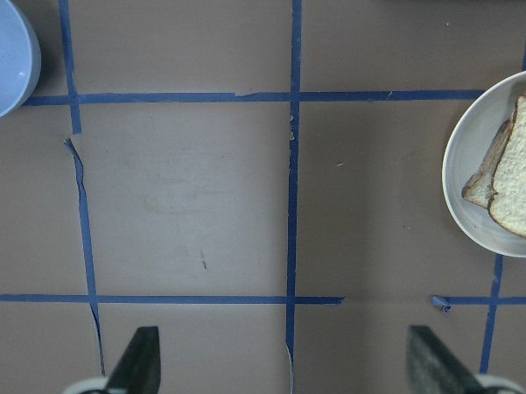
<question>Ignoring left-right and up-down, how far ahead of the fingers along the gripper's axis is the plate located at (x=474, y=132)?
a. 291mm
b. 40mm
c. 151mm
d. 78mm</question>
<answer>a</answer>
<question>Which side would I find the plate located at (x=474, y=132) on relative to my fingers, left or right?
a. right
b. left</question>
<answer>a</answer>
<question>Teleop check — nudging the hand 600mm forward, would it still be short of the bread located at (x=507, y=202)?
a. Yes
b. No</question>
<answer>b</answer>
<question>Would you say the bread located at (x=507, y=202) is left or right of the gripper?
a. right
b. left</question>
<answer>a</answer>
